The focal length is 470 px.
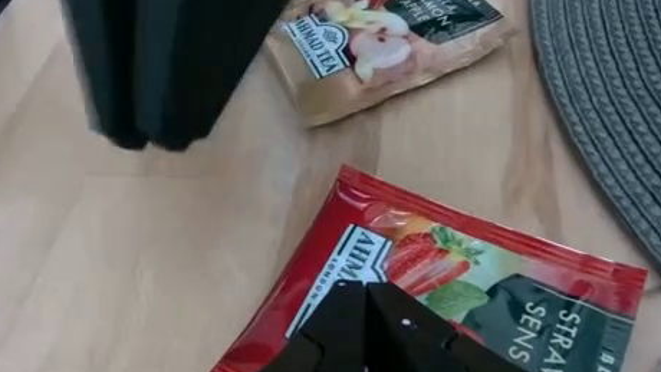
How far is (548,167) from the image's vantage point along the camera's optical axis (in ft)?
0.389

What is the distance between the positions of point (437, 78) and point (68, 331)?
122 mm

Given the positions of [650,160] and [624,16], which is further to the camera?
[624,16]

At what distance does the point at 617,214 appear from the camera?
0.357 feet

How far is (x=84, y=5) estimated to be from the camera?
0.083m

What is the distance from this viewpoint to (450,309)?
0.102m

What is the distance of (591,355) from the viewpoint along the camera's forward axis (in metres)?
0.093

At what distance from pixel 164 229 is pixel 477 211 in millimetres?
82

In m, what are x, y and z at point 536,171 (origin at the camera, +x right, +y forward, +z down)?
(0.052, 0.118, -0.003)

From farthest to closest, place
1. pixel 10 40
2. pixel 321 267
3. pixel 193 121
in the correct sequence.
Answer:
pixel 10 40
pixel 321 267
pixel 193 121

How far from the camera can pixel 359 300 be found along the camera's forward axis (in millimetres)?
89

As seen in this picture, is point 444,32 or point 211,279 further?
point 444,32

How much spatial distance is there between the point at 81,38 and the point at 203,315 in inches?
2.55

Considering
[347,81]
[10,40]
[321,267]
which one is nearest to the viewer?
[321,267]

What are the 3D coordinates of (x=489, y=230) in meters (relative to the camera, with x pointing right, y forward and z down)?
(0.038, 0.111, 0.011)

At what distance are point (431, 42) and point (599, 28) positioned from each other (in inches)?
1.94

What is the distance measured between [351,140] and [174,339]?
0.070 m

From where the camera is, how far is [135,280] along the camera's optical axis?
11.7 cm

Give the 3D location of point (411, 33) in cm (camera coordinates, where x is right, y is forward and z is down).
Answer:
(2.5, 14.8, -4.7)

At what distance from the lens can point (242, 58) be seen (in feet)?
0.303

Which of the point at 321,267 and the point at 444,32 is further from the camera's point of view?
the point at 444,32

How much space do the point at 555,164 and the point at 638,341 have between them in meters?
0.045

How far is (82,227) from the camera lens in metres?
0.129
